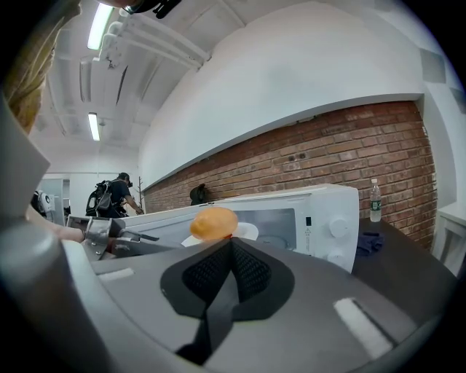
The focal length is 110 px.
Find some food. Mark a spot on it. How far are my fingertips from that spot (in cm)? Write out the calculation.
Where the fingertips would meet: pixel (226, 236), depth ≈ 10.7 cm
Food: pixel (214, 223), depth ≈ 18.8 cm
Forward = object depth − fingertip depth = 18.8 − 10.7 = 8.1 cm
Right of the fingertips ≈ -2.7 cm
Down from the fingertips ≈ 1.5 cm
Straight-line distance = √(forward² + right² + down²) = √(8.1² + (-2.7)² + 1.5²) = 8.7 cm
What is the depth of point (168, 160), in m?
1.486
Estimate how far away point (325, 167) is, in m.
0.546
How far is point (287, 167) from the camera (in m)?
0.684
